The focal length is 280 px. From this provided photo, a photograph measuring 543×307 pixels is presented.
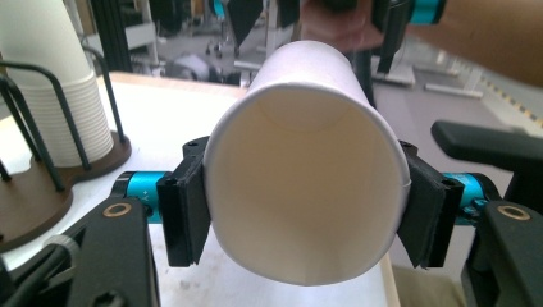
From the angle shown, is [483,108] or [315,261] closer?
[315,261]

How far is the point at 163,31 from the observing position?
3319mm

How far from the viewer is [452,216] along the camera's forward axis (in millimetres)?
72

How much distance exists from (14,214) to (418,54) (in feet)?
12.935

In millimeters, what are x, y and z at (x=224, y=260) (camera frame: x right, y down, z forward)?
(-42, 94, 245)

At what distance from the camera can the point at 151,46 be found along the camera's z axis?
8.590 ft

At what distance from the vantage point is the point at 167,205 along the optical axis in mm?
73

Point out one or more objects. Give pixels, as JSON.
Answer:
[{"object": "cup", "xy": [301, 160]}]

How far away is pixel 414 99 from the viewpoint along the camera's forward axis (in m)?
2.594

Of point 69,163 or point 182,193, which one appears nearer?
point 182,193

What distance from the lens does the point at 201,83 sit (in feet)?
1.980

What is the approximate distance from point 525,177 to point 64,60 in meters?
0.514

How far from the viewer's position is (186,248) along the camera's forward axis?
0.254 ft

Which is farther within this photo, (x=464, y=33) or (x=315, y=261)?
(x=464, y=33)

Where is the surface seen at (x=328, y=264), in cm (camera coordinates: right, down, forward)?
(1.9, 3.8, 9.5)

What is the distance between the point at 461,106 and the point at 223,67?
2.258m

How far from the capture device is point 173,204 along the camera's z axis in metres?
0.073

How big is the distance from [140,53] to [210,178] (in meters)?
3.008
